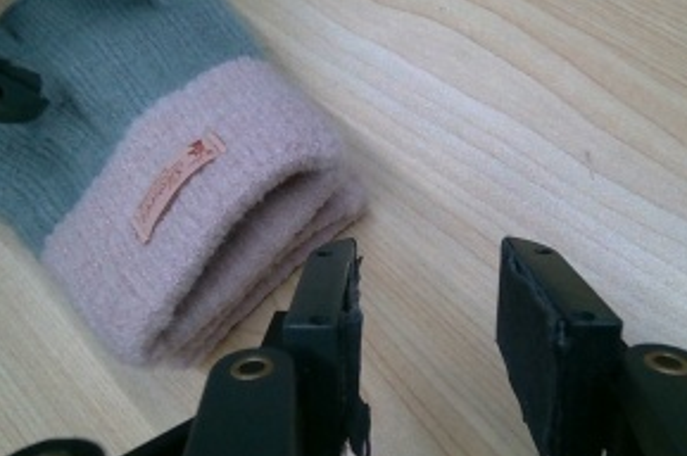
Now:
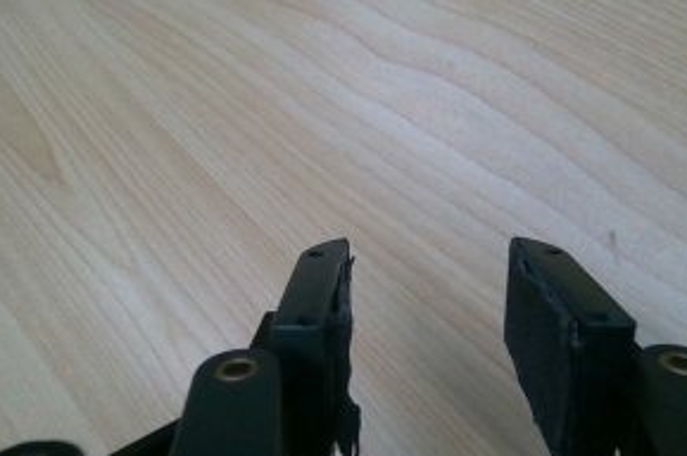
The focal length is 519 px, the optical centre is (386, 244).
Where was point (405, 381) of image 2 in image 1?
[405, 282]
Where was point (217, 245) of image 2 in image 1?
hidden
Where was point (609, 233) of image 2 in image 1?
[585, 153]
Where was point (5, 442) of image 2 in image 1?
[31, 352]
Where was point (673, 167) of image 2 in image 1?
[640, 95]
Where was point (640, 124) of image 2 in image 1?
[611, 59]
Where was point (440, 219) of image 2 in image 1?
[435, 143]
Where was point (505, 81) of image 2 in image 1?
[491, 23]
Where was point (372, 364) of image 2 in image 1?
[375, 269]
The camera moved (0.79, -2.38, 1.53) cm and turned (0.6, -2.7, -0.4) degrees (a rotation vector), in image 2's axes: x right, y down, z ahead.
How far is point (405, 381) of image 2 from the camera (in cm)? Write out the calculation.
In image 1: (405, 282)
Lens distortion: small
With the camera's turn undone = (405, 282) rotated by (-0.6, 2.7, 0.4) degrees = (429, 288)
Disparity in y = 288 - 381 = -93 px
Pixels from centre = 288 - 244 = 44 px
Depth = (focal length * move down - pixels from centre * move ahead) / disparity = (519 * (-2.38) - 44 * 1.53) / (-93) = (-1235.22 - 67.32) / (-93) = -1302.54 / (-93) = 14.0 cm
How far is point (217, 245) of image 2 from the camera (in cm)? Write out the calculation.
In image 1: hidden, so can't triangulate
Depth by eye ≈ 16.2 cm
